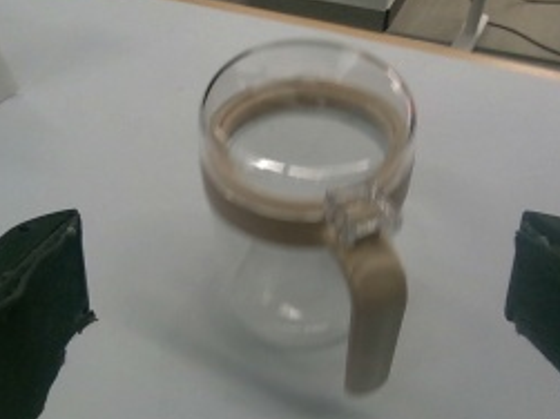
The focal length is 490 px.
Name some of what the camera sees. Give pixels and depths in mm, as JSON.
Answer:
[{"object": "jug", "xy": [306, 203], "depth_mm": 169}]

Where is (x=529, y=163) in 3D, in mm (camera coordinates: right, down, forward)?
(155, -29, 310)

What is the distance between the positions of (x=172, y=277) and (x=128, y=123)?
0.468 ft

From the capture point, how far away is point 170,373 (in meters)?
0.218

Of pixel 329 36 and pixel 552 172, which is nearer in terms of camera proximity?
pixel 552 172

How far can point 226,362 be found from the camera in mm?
222

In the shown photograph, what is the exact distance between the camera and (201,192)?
295 millimetres

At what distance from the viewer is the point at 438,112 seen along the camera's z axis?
0.347m

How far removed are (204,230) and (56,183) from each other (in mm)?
106

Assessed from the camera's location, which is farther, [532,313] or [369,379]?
[369,379]

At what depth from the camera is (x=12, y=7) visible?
0.470 metres

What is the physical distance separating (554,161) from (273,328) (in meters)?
0.211

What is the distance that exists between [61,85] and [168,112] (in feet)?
0.328

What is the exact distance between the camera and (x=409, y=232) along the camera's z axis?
0.893 feet

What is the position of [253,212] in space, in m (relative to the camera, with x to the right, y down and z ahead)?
(-0.010, 0.001, 0.173)

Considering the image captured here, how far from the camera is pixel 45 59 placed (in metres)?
0.403

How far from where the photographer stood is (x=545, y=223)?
0.284 feet

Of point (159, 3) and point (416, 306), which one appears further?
point (159, 3)
